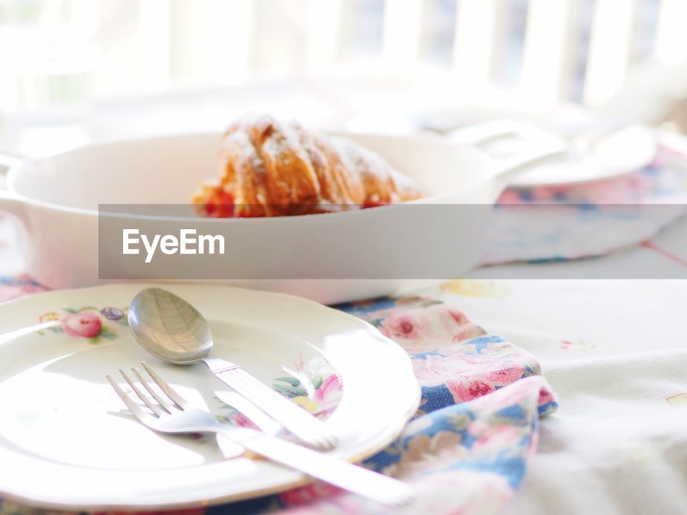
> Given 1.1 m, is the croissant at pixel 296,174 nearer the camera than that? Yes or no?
yes
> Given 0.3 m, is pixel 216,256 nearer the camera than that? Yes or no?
no
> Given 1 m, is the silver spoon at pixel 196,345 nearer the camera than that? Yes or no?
yes
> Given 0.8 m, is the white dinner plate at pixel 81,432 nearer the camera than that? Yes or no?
yes
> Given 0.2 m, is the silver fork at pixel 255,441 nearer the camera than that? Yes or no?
no
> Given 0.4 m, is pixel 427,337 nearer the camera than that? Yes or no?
no
